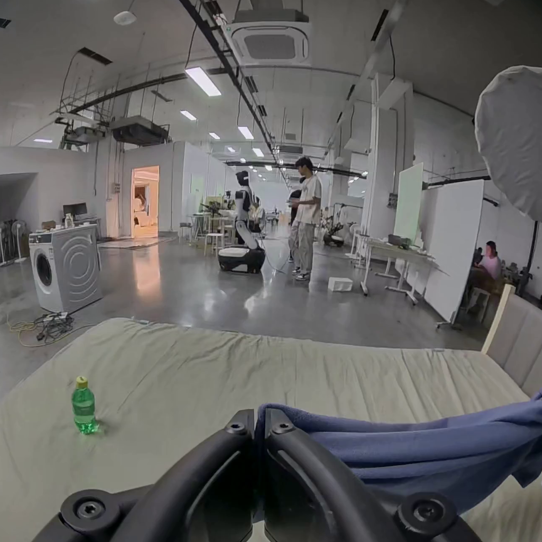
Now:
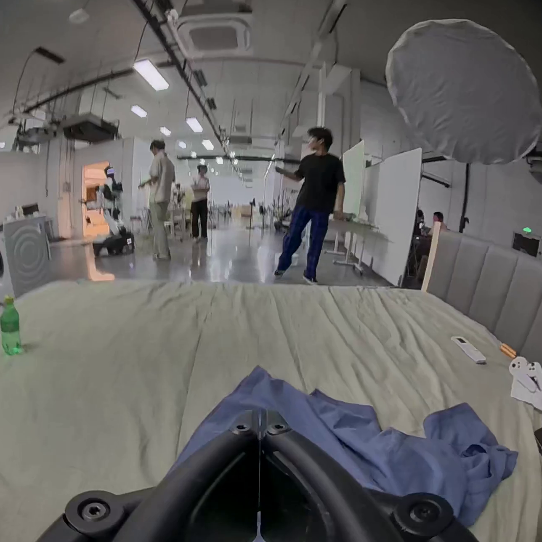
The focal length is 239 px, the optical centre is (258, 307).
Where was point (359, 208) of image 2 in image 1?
[415, 234]
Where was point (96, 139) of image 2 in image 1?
[145, 142]
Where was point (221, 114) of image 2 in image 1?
[271, 121]
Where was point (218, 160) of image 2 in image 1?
[267, 167]
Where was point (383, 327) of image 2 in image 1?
[453, 411]
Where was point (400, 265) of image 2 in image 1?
[454, 300]
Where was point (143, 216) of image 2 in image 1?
[192, 223]
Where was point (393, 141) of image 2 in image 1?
[443, 155]
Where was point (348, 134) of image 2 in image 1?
[402, 149]
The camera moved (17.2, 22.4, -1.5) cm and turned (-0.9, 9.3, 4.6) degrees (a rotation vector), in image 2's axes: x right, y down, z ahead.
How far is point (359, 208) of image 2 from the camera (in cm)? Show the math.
In image 1: (415, 234)
Lens distortion: too large to triangulate
Depth by eye ≈ 352.6 cm
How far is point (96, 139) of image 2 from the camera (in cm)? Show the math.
In image 1: (145, 142)
Lens distortion: too large to triangulate
Depth by eye ≈ 472.1 cm
